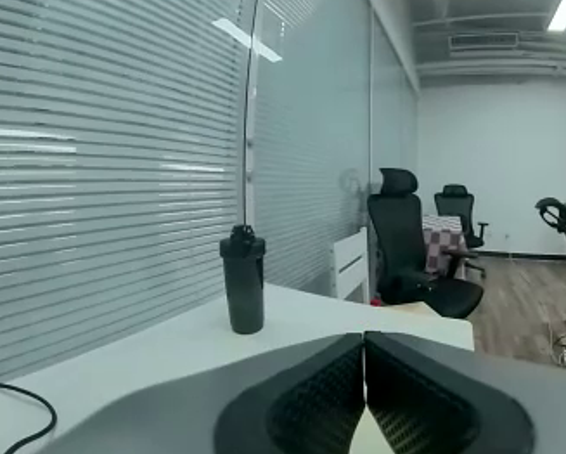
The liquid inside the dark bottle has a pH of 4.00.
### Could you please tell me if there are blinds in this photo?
Yes, there are.

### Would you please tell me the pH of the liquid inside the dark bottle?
Its pH is 4.00.

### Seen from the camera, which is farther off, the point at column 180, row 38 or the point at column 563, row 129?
The point at column 563, row 129

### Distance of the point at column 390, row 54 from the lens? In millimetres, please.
Approx. 1843 millimeters

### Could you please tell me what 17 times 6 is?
17 times 6 is 102.

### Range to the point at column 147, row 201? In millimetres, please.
Approx. 559 millimeters

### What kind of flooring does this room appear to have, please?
Wood-look flooring

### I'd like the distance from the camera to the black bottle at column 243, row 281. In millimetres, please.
Approx. 506 millimeters

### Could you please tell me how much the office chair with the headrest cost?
I'm sorry, but the photo can't show what the chair cost.

